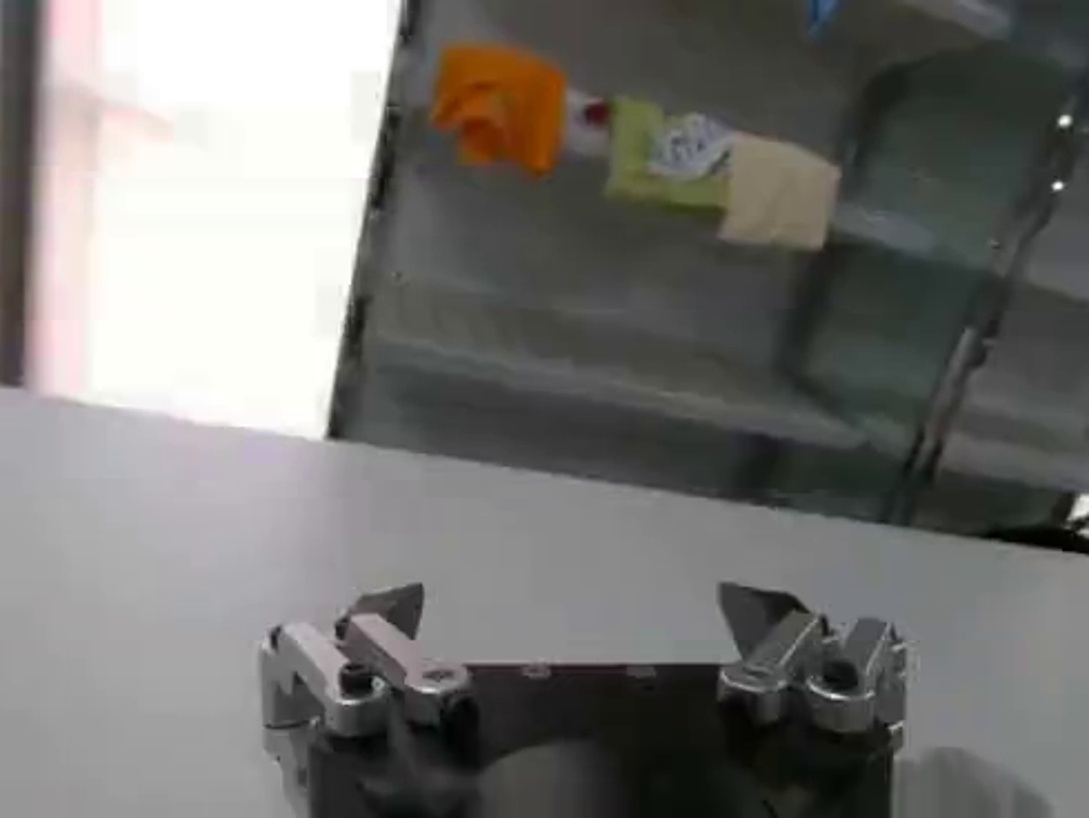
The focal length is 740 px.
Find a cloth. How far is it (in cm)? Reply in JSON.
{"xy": [496, 85], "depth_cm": 99.1}
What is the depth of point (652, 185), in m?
1.07
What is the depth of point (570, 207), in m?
1.44
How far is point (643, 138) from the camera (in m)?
1.06
